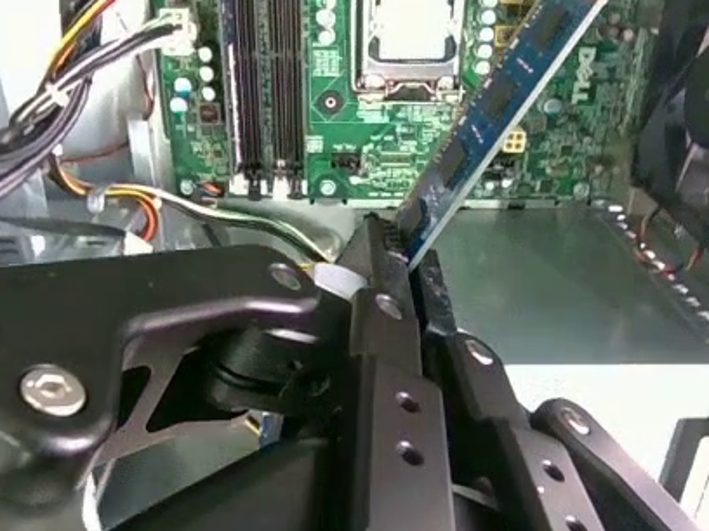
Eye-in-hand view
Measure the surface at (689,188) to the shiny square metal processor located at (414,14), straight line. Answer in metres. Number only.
0.140

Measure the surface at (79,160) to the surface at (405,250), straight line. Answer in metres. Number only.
0.257

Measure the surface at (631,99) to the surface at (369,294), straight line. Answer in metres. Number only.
0.263

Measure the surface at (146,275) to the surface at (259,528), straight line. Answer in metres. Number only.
0.044

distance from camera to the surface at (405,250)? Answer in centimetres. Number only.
16.3

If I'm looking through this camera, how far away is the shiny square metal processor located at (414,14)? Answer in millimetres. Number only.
318

